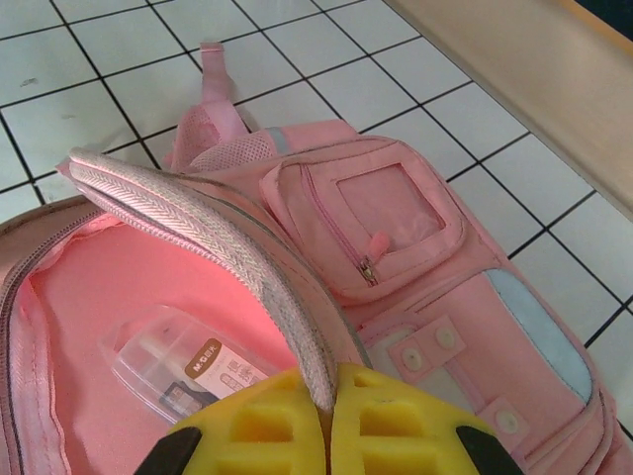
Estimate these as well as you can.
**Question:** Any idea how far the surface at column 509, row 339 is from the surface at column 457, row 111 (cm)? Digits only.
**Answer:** 29.1

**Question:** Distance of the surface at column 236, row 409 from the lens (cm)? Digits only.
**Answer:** 7.0

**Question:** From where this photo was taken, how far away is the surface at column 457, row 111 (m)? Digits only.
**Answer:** 0.470

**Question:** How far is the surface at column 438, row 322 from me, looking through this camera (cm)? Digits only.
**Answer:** 28.5

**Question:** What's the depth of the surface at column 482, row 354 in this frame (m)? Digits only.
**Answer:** 0.286

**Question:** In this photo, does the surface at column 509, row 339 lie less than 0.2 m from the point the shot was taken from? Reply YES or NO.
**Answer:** NO.

